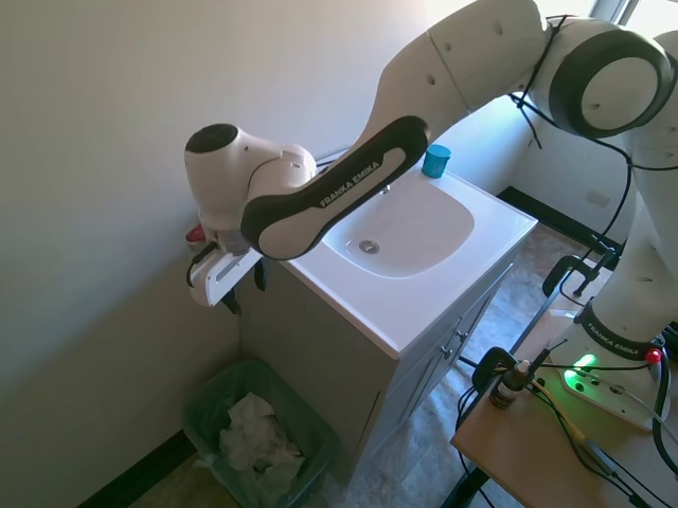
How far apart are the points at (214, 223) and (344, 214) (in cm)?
20.5
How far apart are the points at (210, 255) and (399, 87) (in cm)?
36.3
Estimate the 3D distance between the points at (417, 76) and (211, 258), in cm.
38.6
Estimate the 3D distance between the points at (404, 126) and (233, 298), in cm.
42.7
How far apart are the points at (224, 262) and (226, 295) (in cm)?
9.2
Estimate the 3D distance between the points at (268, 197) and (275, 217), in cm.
3.1
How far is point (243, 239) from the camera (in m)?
0.628
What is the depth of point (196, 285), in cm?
63.0
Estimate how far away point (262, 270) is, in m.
0.775
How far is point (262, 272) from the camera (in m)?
0.778
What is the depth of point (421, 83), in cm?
46.7
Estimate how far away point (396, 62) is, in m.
0.490
